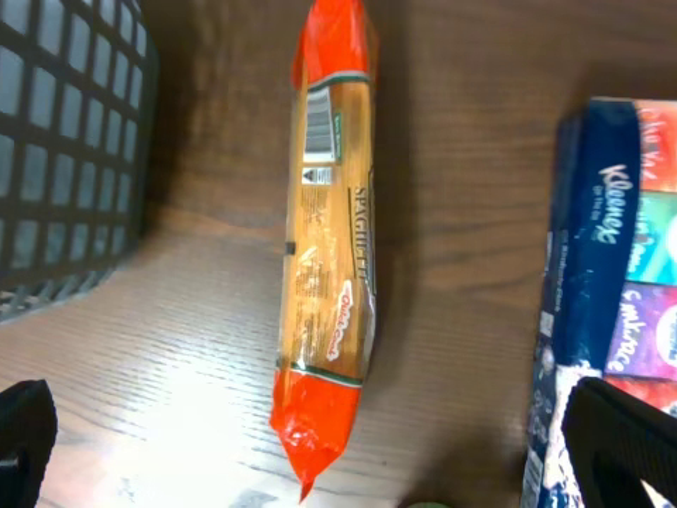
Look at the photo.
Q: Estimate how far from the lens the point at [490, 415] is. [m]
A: Looks like 0.329 m.
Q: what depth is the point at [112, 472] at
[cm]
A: I'd estimate 35.7 cm.
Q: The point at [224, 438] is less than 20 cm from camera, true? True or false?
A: false
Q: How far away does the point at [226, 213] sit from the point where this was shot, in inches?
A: 13.5 in.
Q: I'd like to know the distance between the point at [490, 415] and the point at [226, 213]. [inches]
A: Around 9.5 in, point to point.
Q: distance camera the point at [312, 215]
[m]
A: It's roughly 0.291 m from the lens.
